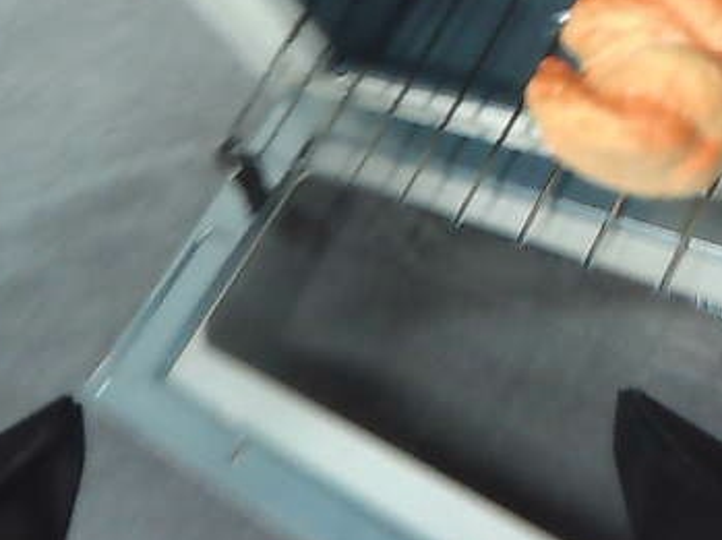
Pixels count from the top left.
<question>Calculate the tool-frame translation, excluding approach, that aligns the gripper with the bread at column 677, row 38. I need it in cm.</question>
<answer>Go 8.4 cm right and 2.4 cm up.</answer>
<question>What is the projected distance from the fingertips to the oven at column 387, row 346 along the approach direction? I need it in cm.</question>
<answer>Estimated 22.6 cm.</answer>
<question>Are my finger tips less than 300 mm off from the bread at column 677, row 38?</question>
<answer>Yes.</answer>
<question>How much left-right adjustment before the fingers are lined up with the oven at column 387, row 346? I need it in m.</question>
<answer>Estimate: 0.016 m right.</answer>
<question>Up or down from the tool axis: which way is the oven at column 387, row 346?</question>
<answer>You'd move down.</answer>
